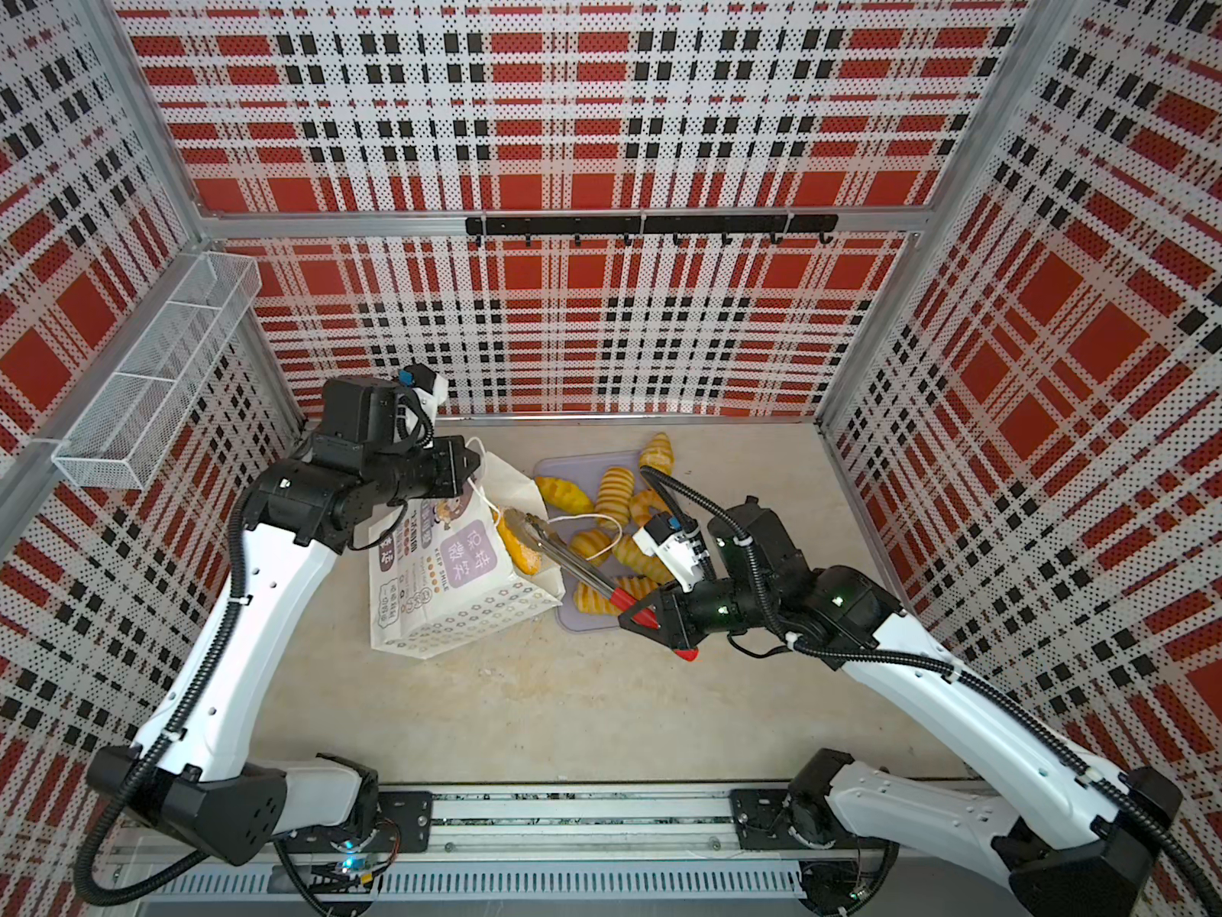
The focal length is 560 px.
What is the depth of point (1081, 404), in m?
0.688
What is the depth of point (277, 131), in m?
0.819
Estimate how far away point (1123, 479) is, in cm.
63.9
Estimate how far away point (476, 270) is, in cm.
100.4
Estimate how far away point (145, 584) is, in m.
0.801
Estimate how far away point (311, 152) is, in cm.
84.2
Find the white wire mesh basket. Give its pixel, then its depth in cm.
(121, 438), 69.3 cm
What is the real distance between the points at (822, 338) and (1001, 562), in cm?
51.8
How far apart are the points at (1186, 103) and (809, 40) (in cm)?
39.8
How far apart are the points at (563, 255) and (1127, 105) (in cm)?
71.5
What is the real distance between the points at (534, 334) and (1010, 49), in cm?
79.7
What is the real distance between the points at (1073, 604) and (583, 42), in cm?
95.7
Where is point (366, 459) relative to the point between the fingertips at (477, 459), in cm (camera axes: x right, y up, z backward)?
-8.8, -0.4, 16.1
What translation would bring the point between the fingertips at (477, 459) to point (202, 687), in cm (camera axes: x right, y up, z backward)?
-16.2, -16.9, 30.1
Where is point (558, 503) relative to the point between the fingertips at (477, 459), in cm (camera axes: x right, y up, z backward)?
11.4, -7.4, -36.9
